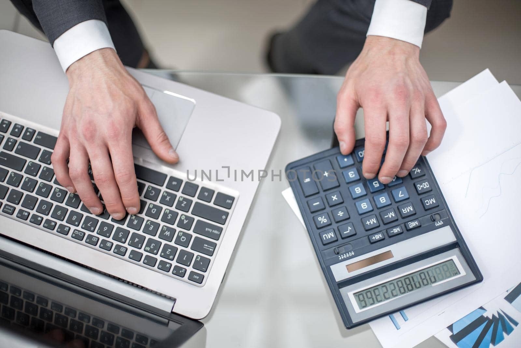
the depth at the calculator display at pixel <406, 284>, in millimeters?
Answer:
About 522 mm.
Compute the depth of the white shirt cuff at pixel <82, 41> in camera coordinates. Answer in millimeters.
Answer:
Close to 557 mm.
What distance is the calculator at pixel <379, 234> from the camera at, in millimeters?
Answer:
Roughly 530 mm.
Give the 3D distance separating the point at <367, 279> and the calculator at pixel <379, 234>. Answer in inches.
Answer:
Somewhere around 2.0 in.
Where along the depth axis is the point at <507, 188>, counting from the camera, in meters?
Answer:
Looks like 0.559 m.
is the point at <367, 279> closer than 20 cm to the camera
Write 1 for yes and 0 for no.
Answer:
0
